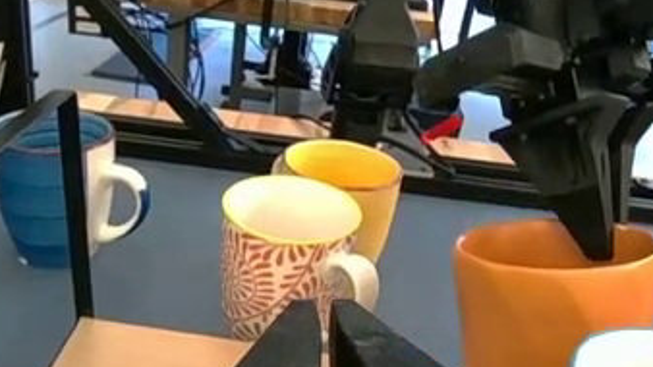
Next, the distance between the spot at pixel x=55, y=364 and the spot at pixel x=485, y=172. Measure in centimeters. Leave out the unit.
49.2

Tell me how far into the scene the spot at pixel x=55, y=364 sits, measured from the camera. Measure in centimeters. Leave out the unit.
31.1

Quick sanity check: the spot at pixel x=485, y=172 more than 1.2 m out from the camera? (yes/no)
No.

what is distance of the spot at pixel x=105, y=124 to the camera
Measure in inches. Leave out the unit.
17.6

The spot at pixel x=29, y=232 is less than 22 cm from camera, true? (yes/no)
No.

